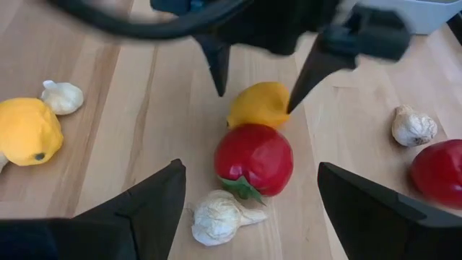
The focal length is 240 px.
tool tip to the tomato @ <437, 163> along axis (cm) = 11
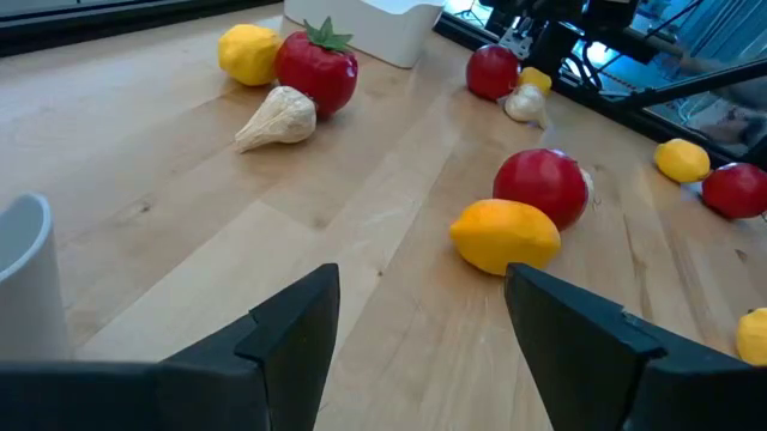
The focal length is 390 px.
tool tip to the yellow lemon @ <505, 232> along axis (cm) = 13
